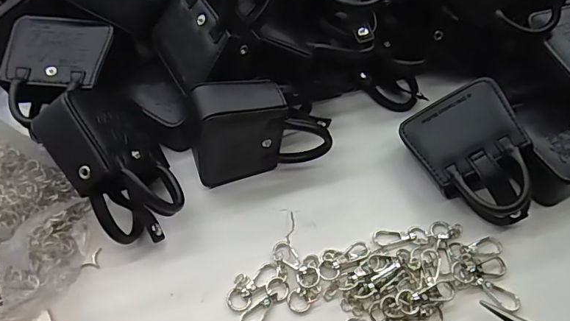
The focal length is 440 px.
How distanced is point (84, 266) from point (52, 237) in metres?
0.030

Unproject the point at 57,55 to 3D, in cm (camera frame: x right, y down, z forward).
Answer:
(-16.8, -7.7, 31.9)

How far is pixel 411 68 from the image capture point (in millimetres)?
377

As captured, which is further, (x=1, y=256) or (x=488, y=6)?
(x=488, y=6)

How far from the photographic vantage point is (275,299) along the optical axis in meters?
0.287

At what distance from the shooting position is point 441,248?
1.018ft

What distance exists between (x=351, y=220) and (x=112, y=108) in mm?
188

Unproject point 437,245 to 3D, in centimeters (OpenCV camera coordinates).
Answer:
(10.7, 6.0, 31.1)

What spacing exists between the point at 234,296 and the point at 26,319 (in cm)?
12.8

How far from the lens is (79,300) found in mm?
282

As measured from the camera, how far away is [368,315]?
282 mm

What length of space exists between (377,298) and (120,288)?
0.555 feet

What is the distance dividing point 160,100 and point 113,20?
0.071 m

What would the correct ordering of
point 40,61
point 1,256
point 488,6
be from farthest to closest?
point 488,6 > point 40,61 > point 1,256

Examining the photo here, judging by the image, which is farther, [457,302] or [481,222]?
[481,222]

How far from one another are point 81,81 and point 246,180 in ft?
0.464

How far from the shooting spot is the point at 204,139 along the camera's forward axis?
29.3 centimetres

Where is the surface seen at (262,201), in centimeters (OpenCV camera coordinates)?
(-1.7, 3.1, 33.3)

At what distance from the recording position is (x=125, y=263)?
300 mm

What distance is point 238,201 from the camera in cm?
33.3

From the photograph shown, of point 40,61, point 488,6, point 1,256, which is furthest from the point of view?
point 488,6

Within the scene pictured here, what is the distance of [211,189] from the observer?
33.6 cm

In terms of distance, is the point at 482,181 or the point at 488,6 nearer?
the point at 482,181
